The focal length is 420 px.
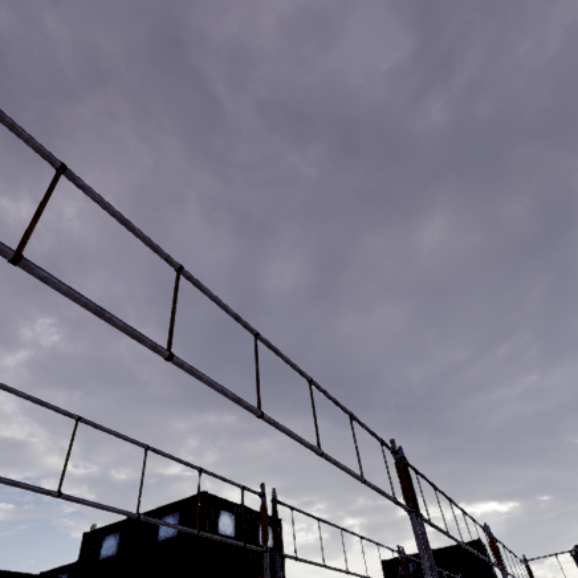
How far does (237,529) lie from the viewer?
15.0m

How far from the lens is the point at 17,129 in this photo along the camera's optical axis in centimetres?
149

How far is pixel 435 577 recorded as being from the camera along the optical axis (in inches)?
127

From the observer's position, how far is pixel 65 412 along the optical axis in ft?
9.13

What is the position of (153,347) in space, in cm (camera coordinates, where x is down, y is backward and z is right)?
(23, -158, -50)

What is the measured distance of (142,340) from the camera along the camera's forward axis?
1.54m

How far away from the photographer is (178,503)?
580 inches

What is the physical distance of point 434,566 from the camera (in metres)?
3.27

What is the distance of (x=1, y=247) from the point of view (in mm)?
1216

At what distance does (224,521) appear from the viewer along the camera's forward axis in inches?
574
